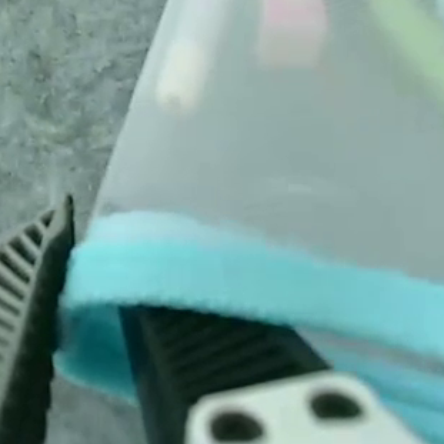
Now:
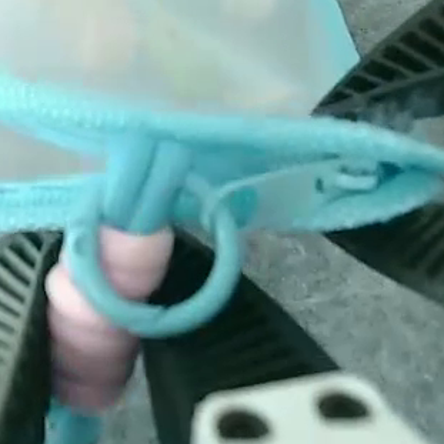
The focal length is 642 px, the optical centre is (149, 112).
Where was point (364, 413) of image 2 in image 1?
on the gripper
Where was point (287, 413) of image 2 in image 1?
on the gripper
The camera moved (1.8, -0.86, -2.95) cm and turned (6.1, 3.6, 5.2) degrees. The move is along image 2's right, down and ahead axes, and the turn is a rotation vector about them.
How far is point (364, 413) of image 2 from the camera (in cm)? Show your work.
Same point in image 1: it moves with the camera, so can't triangulate
Depth: about 7.2 cm
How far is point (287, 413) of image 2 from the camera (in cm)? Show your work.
Same point in image 1: it moves with the camera, so can't triangulate
Depth: about 7.1 cm
